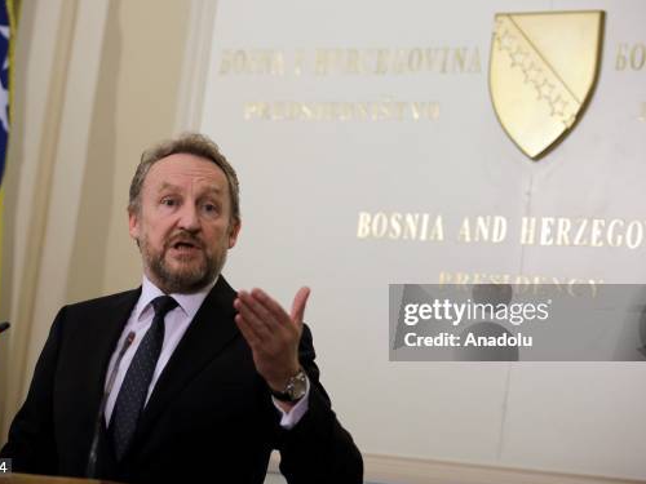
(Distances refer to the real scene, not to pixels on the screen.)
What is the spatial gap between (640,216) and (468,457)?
1.35 meters

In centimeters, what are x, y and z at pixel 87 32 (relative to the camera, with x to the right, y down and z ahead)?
(-132, -117, 570)

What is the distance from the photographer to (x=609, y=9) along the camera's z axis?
15.9 feet

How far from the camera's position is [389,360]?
488cm

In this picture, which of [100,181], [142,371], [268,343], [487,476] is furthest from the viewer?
[100,181]

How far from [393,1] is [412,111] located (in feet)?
1.97

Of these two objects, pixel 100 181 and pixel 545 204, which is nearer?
pixel 545 204

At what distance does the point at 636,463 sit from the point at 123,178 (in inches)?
120

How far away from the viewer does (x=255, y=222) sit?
207 inches

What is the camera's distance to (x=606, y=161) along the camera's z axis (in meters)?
4.74

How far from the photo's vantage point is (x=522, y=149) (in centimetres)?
486

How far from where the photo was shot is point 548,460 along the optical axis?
14.9 ft

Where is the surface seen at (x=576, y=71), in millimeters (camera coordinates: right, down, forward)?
(1205, -810, 4834)

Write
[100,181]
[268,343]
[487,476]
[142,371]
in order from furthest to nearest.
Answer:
[100,181], [487,476], [142,371], [268,343]

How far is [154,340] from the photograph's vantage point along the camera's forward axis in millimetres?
2759

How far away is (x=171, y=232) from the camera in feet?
9.42

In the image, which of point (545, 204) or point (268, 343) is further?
point (545, 204)

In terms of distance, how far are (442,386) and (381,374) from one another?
0.30m

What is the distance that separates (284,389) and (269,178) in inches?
118

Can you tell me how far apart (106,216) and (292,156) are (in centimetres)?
114

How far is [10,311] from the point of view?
18.1 ft

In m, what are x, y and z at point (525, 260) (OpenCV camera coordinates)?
(0.95, 0.08, 4.77)

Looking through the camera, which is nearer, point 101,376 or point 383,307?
point 101,376
